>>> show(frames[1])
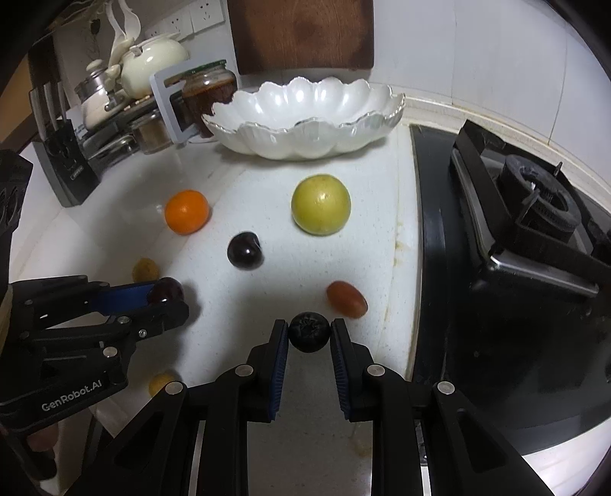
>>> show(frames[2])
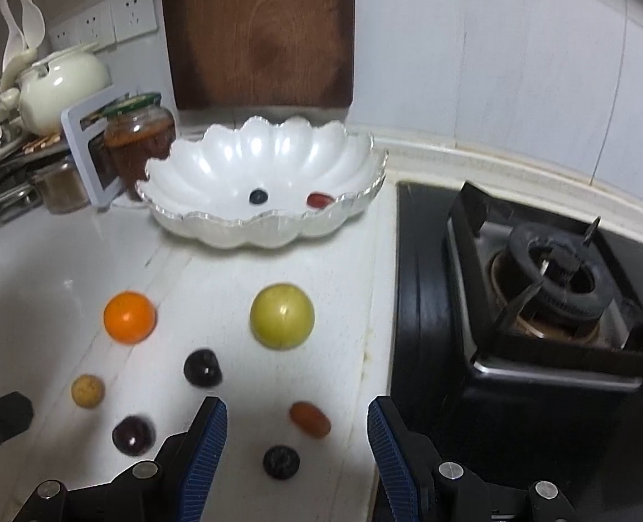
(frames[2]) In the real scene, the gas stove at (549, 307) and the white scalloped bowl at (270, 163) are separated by thirty-nine centimetres, point to point.
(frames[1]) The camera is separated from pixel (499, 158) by twenty-three centimetres.
